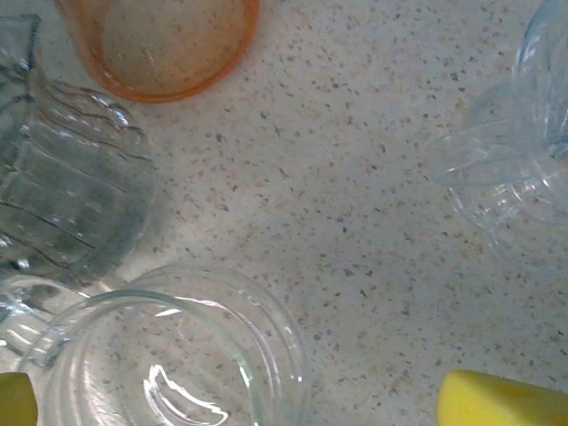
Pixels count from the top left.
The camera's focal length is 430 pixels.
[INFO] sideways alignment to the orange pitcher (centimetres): left by 4.3
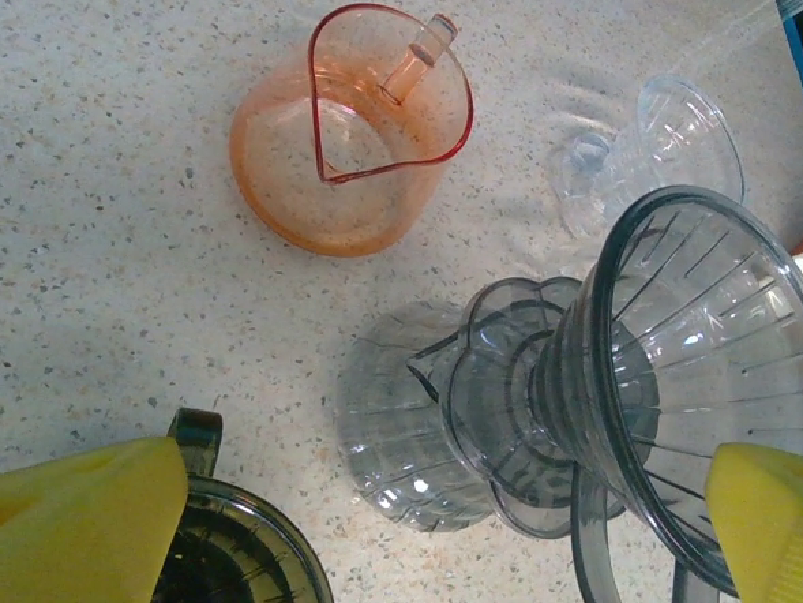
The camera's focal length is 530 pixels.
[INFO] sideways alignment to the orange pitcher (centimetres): left by 5.7
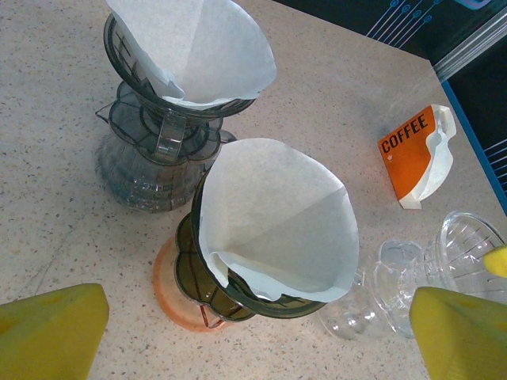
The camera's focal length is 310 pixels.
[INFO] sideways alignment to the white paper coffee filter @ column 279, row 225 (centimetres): right by 1.5
